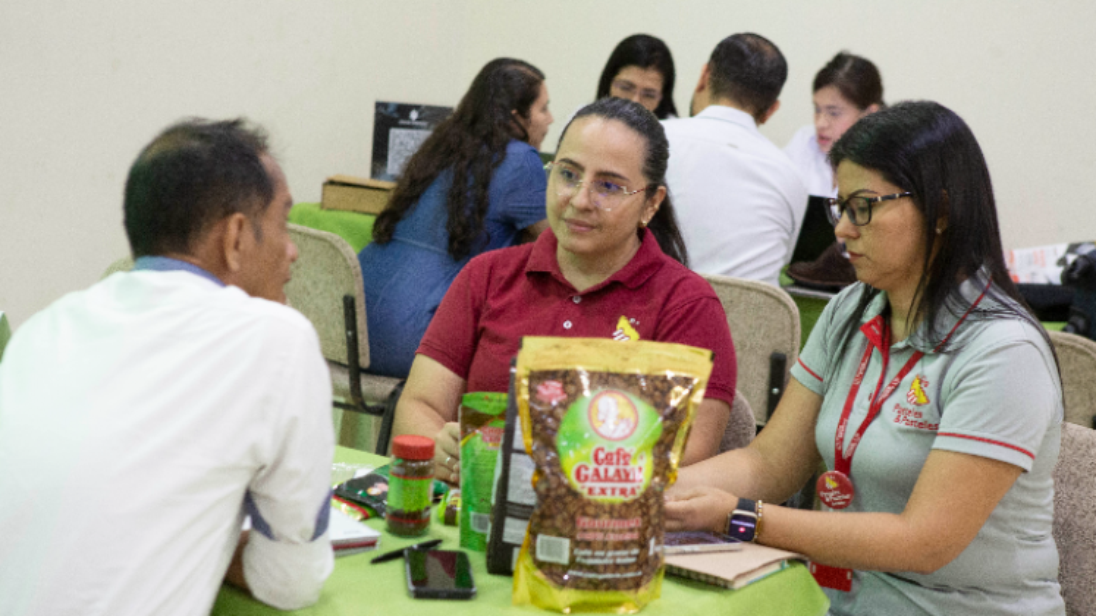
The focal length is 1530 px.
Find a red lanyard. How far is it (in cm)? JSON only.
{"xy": [878, 398], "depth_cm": 212.7}
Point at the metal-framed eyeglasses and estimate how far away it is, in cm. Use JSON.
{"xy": [594, 187], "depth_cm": 239.2}
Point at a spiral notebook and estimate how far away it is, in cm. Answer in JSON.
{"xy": [731, 565], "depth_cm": 184.4}
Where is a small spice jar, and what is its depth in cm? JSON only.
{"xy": [410, 486], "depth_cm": 189.6}
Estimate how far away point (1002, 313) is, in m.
2.042
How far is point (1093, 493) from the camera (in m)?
2.097
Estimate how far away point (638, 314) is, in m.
2.380
